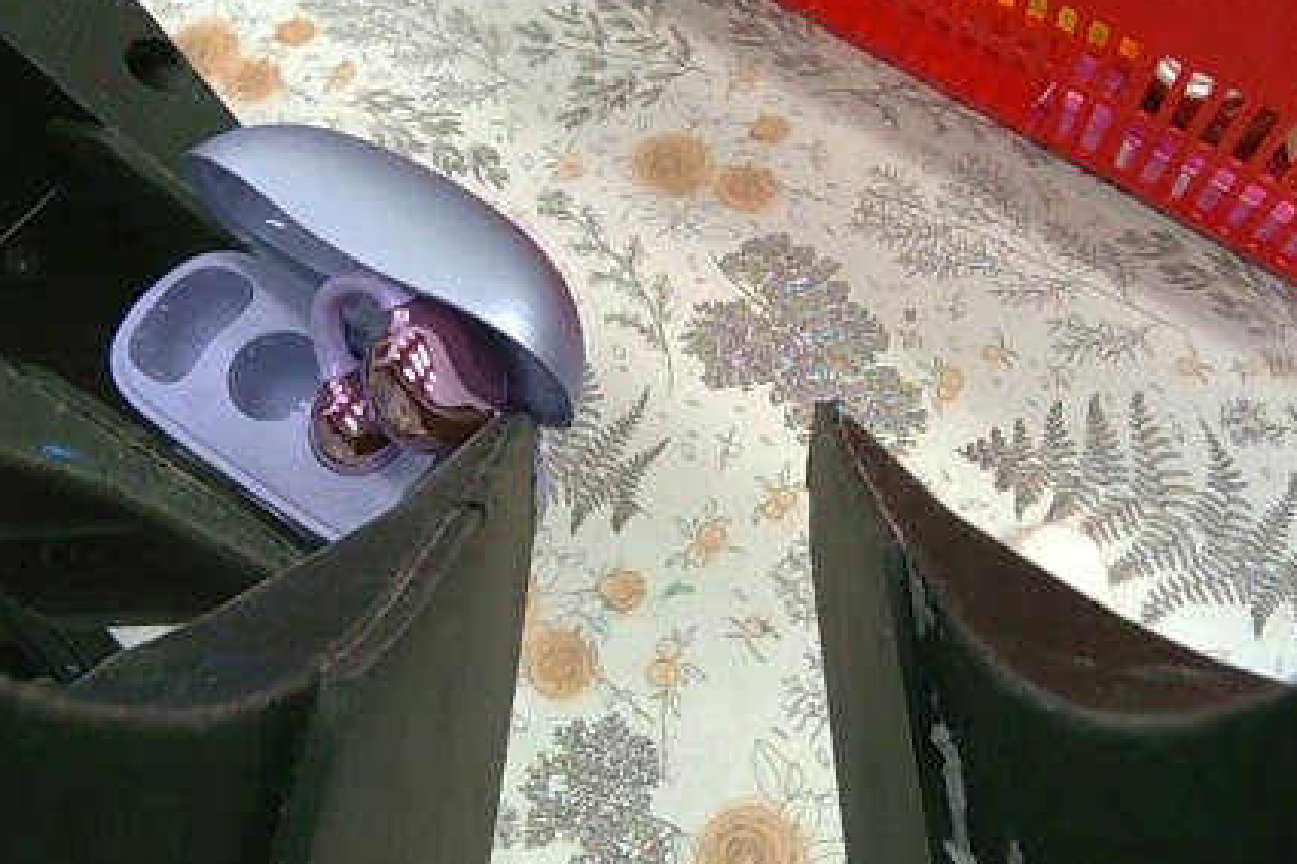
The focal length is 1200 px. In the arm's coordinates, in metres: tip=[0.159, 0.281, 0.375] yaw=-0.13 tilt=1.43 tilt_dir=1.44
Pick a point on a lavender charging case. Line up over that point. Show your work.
Lavender charging case: at (215, 364)
Spot straight below the gripper: (732, 842)
Gap right in the picture ≈ -0.062 m
Gap up in the picture ≈ 0.015 m
Picture right, in the arm's axes = (cos(yaw), sin(yaw)) = (cos(-0.13), sin(-0.13)) = (0.992, -0.130)
Picture up, in the arm's axes = (-sin(yaw), cos(yaw)) = (0.130, 0.992)
Move = gap right × picture right + gap up × picture up = -0.062 × (0.992, -0.130) + 0.015 × (0.130, 0.992) = (-0.060, 0.023) m
Goal = tip + move = (0.159, 0.281) + (-0.060, 0.023) = (0.099, 0.304) m
Distance to move = √((-0.060)² + 0.023²) = 0.064 m
Lined up already (within 0.02 m)? 0.064 ≥ 0.02, so no
